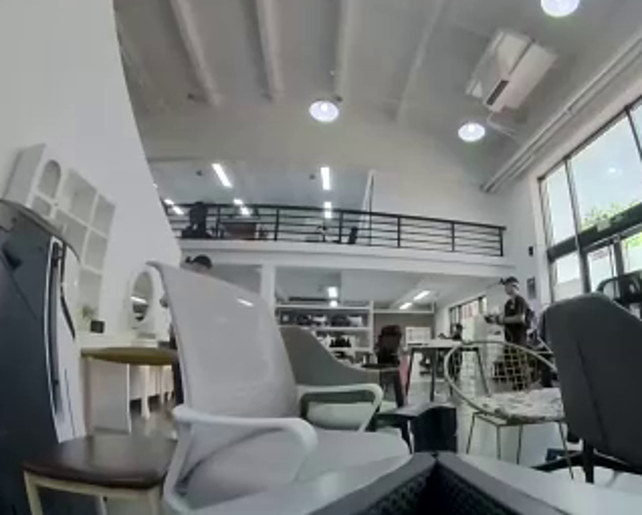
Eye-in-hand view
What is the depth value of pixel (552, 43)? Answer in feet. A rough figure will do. From where the picture was taken, pixel (552, 43) is about 11 ft away.
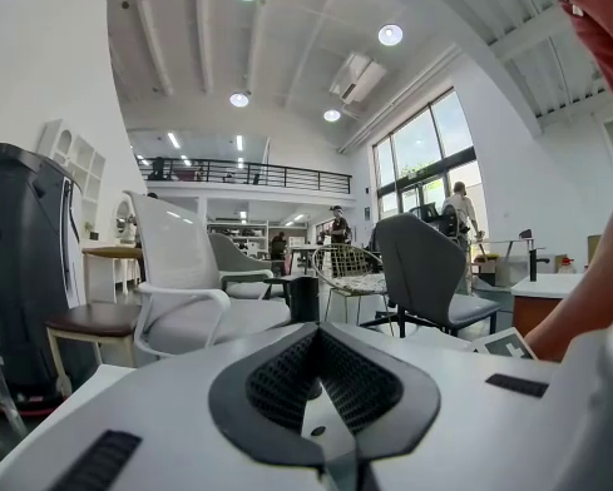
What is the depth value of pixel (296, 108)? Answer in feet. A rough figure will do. From where the picture was taken, pixel (296, 108) is about 17 ft away.
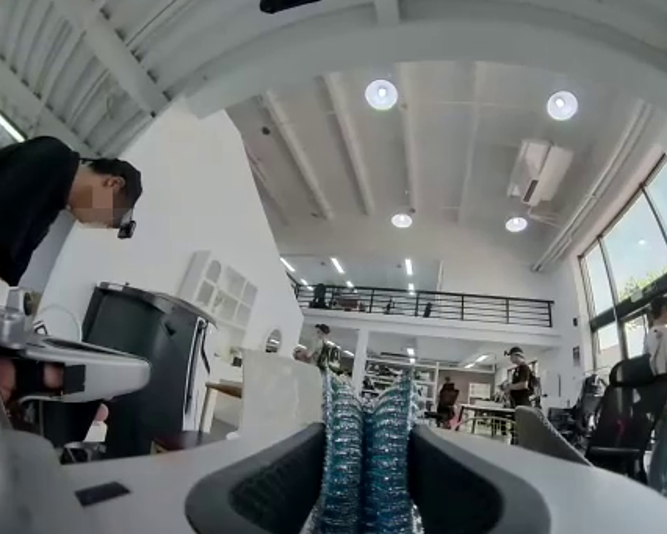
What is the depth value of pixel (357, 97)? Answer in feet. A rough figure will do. From where the picture was taken, pixel (357, 97) is about 15 ft away.
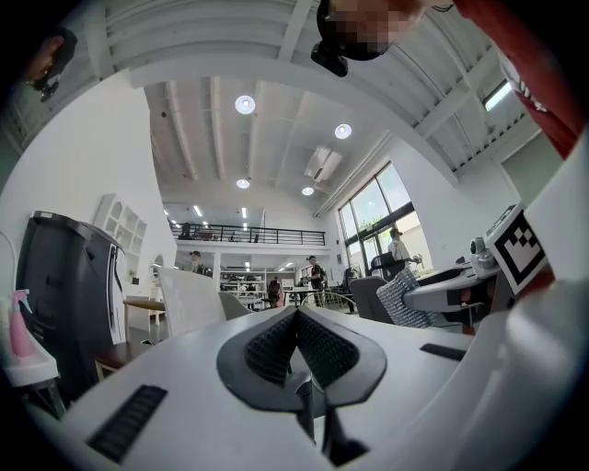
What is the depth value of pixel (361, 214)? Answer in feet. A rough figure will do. From where the picture was taken, pixel (361, 214) is about 16 ft away.
